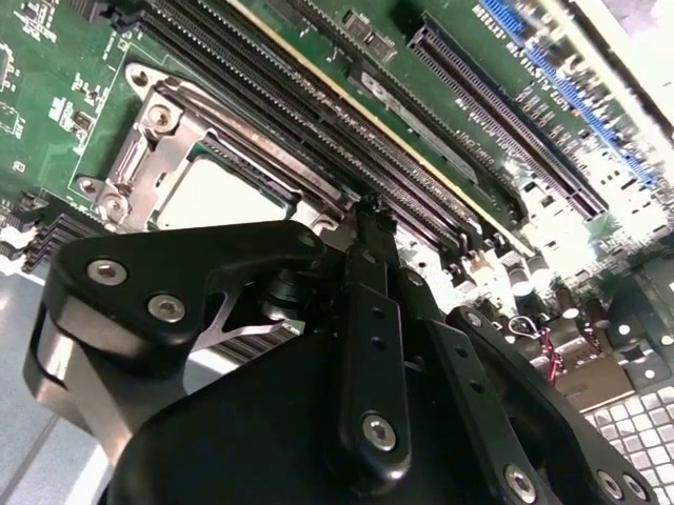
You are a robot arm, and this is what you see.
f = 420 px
The distance from the camera to the point at (97, 467) minus the distance to the point at (166, 135) comes out to 3 centimetres.
Looking at the point at (410, 485) and the point at (165, 122), the one further back is the point at (165, 122).
Seen from the camera, the point at (404, 408) lies at a depth of 7 centimetres.
